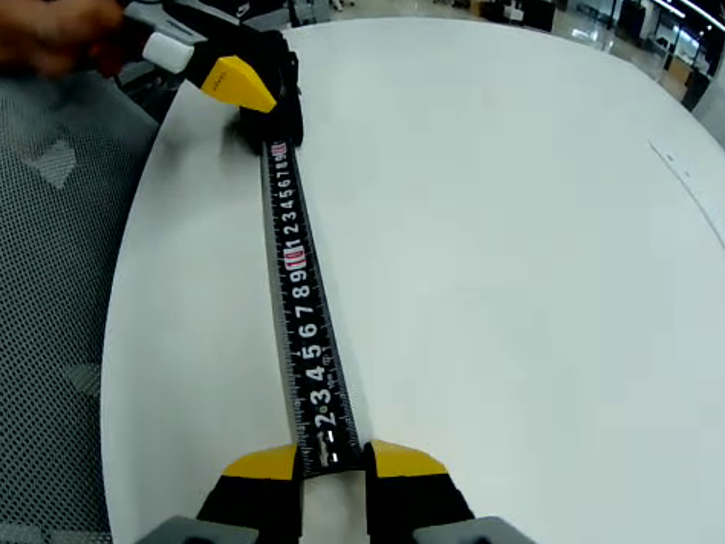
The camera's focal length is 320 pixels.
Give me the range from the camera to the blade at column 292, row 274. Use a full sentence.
The blade at column 292, row 274 appears at a camera distance of 6.2 inches.
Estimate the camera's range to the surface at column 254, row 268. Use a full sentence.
The picture puts the surface at column 254, row 268 at a depth of 6.8 inches.
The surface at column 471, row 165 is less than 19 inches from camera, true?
yes
